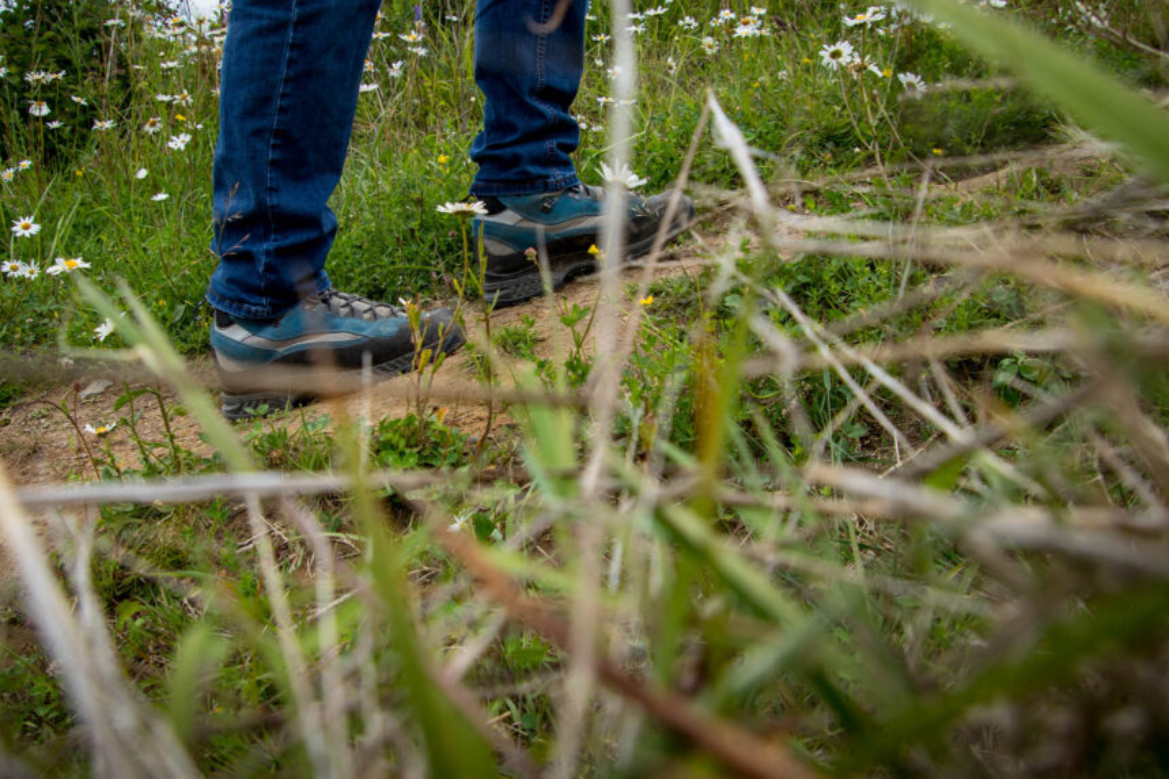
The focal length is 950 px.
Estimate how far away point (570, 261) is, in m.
1.492
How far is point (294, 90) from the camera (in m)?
1.083
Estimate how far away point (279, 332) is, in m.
1.201
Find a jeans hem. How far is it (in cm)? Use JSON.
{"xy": [256, 309], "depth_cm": 118.8}
